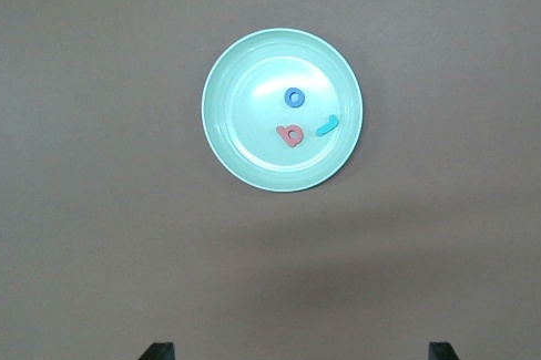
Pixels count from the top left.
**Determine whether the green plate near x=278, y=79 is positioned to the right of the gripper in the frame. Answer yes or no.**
no

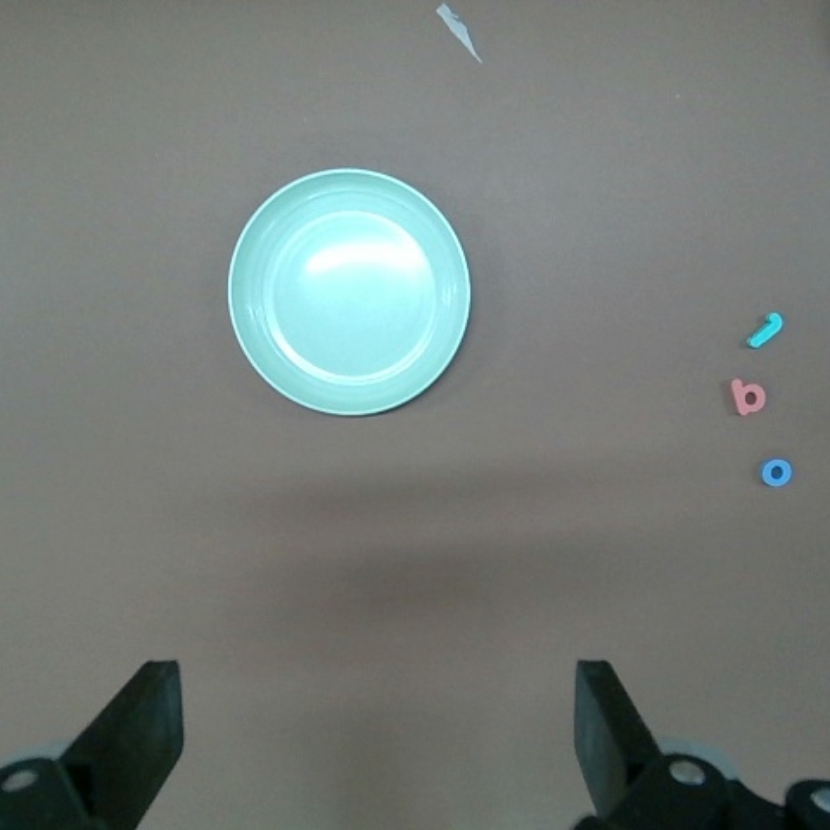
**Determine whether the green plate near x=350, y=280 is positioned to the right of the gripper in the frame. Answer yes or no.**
no

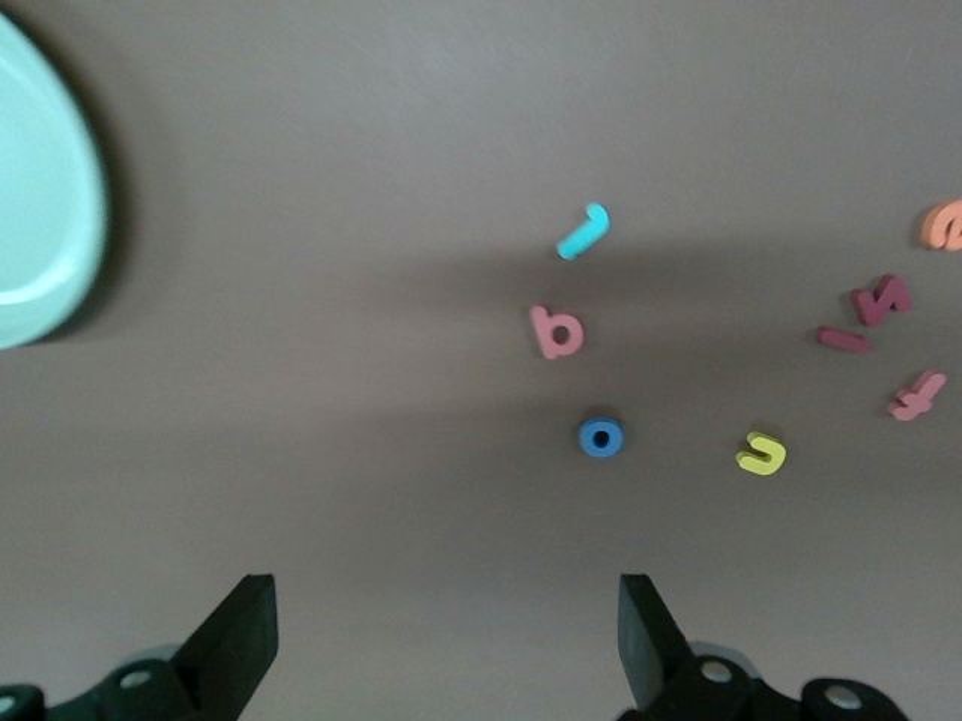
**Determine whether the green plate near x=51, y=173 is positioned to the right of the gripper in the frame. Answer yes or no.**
no

